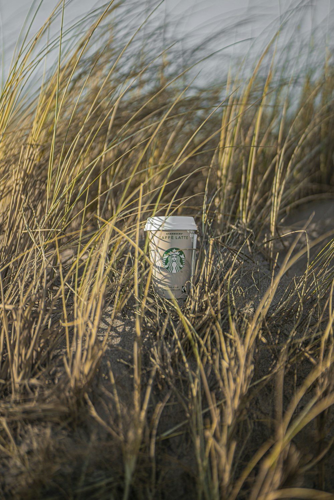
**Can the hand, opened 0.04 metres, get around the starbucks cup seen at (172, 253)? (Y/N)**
N

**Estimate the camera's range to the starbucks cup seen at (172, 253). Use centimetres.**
It's 71.7 centimetres away.

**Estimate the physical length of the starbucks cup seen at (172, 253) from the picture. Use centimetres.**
That's around 12.1 centimetres.

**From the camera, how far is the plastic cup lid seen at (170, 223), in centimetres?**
Maybe 71.1 centimetres.

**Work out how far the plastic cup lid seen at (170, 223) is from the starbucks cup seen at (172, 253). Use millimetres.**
Best guess: 44 millimetres.

